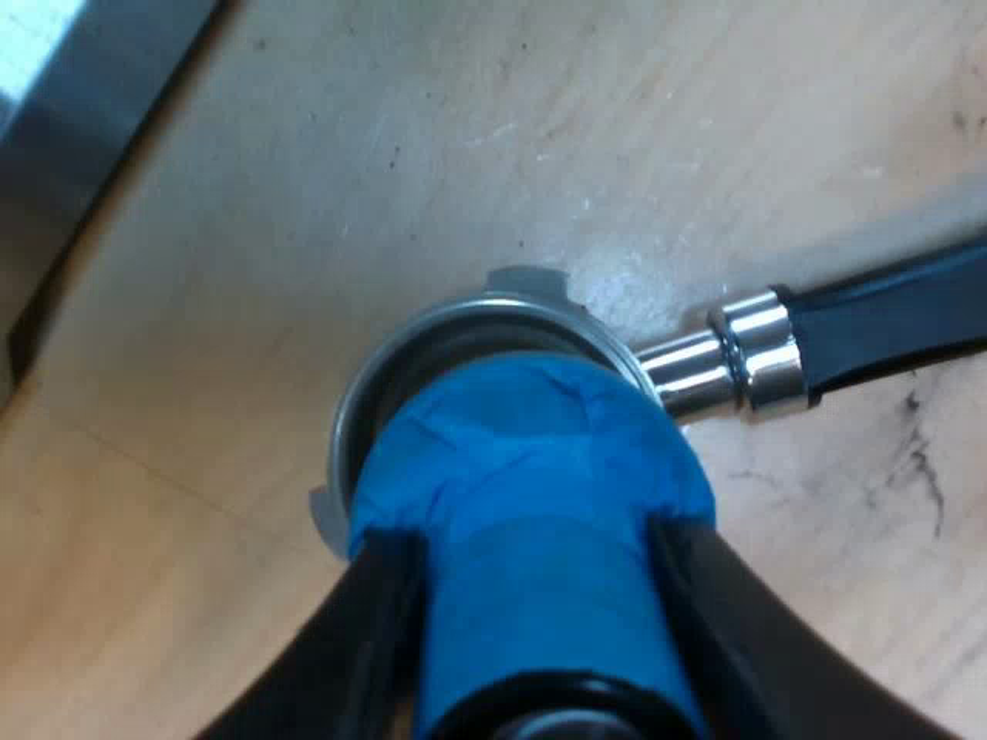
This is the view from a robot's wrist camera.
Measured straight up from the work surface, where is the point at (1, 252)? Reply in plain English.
It's 3.7 centimetres up.
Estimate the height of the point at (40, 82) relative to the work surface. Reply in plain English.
It's 4.9 centimetres up.
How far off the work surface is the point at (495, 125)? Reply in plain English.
It's 0.0 centimetres up.
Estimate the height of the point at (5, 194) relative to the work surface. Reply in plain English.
It's 4.4 centimetres up.
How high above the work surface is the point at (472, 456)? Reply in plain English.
Its height is 8.5 centimetres.
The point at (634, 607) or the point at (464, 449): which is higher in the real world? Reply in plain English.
The point at (634, 607) is higher.
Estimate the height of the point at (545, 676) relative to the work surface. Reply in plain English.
Its height is 12.5 centimetres.
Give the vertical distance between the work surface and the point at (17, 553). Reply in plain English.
It's 0.0 centimetres up.
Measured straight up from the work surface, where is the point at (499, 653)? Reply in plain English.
It's 12.2 centimetres up.
